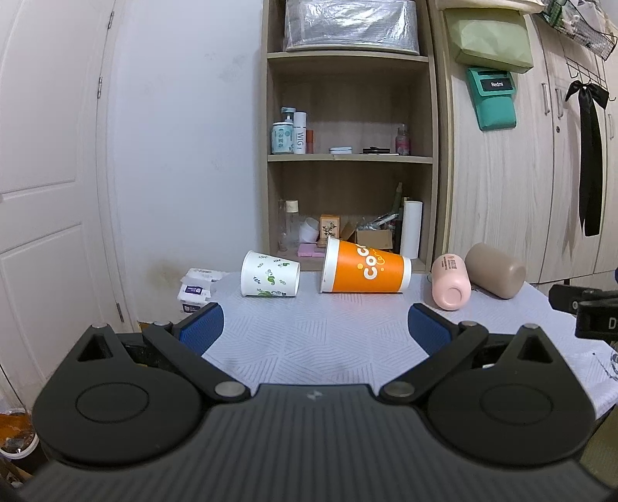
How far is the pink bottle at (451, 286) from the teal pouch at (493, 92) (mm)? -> 553 millimeters or so.
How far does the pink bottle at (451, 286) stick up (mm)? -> I'd say 58 millimeters.
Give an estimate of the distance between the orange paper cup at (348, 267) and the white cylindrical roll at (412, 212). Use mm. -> About 486 millimeters, straight-line.
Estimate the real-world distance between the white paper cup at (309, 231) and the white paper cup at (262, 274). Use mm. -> It's about 577 millimeters.
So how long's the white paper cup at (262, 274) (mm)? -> I make the white paper cup at (262, 274) about 85 millimeters.
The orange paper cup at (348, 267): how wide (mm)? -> Approximately 68 millimeters.
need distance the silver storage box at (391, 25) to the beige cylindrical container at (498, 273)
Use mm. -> Roughly 686 millimeters.
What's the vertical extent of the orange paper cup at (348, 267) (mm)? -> It's 76 millimeters tall.
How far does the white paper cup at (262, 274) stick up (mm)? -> It's 61 millimeters tall.
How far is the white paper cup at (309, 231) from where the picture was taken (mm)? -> It's roughly 978 millimeters from the lens.
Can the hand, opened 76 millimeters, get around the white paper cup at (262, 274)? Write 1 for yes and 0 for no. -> 1
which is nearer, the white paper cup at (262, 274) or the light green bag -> The white paper cup, I think.
